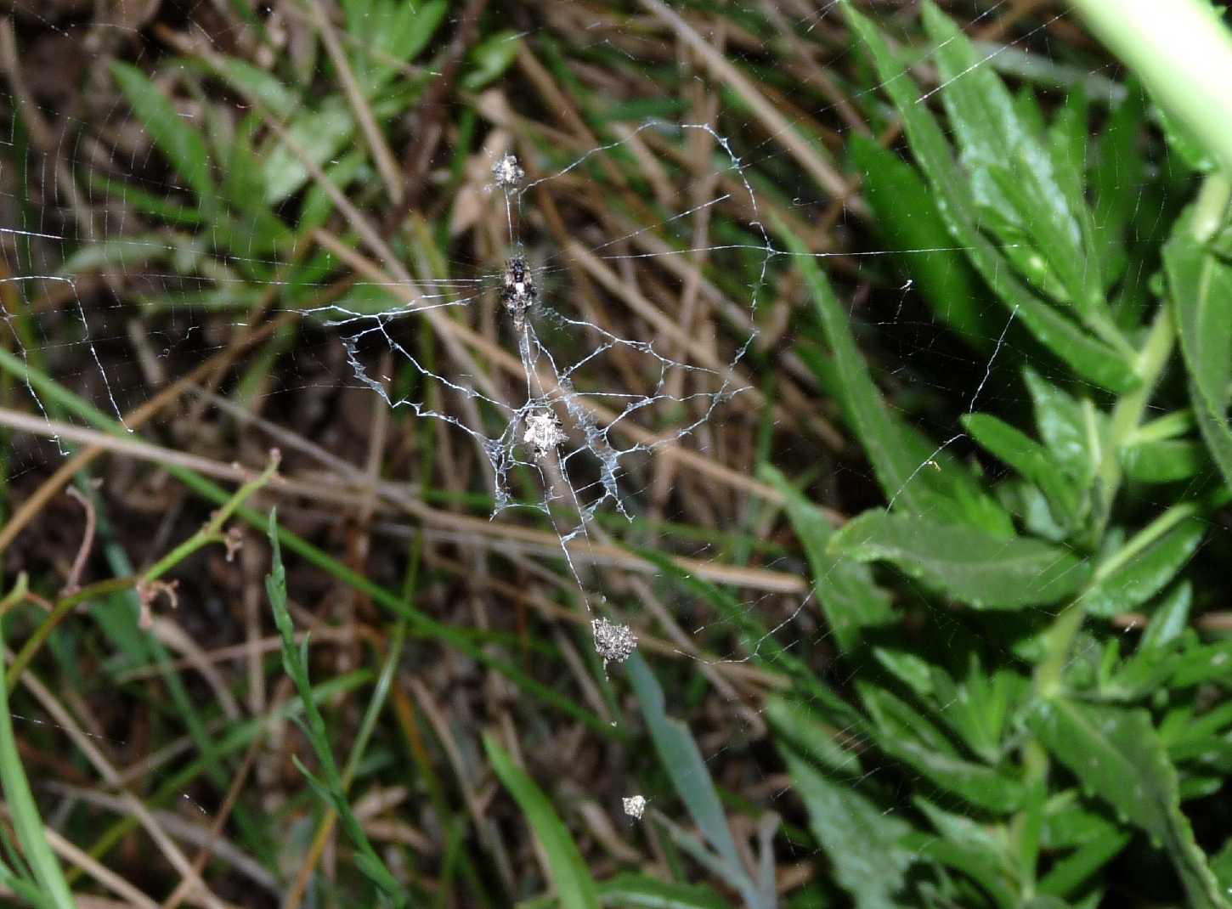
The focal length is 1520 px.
Input: Looking at this photo, what's the depth of the serrated green leaf at pixel (875, 408)? A rough figure will do. Spell it out.
Output: Twenty-five centimetres
Input: Say the depth of the surface at (295, 149). A rough figure will do. Spell it out.
Output: Thirty-six centimetres
Input: does the camera sit more than 64 centimetres from the surface at (321, 275)
Output: No
Input: Check whether the distance from the camera to the surface at (152, 98) exceeds 20 centimetres.
Output: Yes
Input: Based on this photo, what's the distance between the surface at (321, 275) and the serrated green leaf at pixel (875, 408)? A rough figure will do. Spell it out.
Output: Sixteen centimetres
Input: Camera-to-surface at (943, 676) range? A rough figure will do. Spell it out.
Output: Twenty-four centimetres
Input: Work out how far the surface at (152, 98) is from the surface at (943, 676). A rough figure will do. Spell it out.
Output: Twenty-four centimetres
